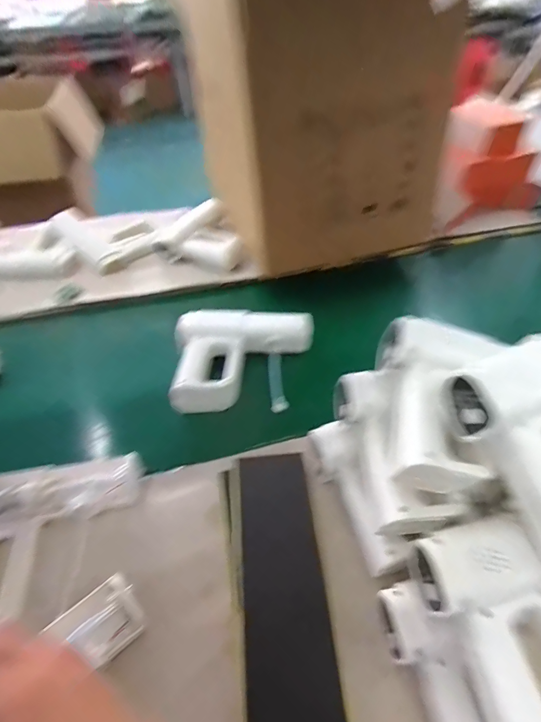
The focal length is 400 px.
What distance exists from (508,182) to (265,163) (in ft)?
2.628

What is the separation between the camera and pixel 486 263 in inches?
43.58

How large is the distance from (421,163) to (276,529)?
695 millimetres

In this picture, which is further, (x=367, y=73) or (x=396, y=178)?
(x=396, y=178)

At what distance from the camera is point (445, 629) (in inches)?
13.68

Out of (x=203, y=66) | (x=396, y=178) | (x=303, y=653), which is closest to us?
(x=303, y=653)

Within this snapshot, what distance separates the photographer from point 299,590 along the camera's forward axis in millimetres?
644

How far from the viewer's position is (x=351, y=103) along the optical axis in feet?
2.224

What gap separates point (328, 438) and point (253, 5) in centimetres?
55.5

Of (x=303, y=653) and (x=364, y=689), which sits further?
(x=303, y=653)

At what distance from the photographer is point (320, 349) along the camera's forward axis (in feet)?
3.240

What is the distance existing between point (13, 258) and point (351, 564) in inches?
34.85

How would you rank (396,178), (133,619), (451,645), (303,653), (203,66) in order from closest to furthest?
(451,645)
(133,619)
(303,653)
(396,178)
(203,66)

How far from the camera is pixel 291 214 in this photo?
749 mm

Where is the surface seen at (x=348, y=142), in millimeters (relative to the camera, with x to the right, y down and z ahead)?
(134, -371, 712)

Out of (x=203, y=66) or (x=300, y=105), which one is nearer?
(x=300, y=105)

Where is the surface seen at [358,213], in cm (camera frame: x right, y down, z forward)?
(16.9, -28.1, 79.0)

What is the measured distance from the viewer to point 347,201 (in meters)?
0.773

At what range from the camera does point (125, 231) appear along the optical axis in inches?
36.27

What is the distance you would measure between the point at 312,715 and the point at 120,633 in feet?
1.310

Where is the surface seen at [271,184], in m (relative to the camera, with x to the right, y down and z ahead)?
(0.001, -0.294, 0.694)

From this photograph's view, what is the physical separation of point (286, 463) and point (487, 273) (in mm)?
849

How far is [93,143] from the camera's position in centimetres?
152.5
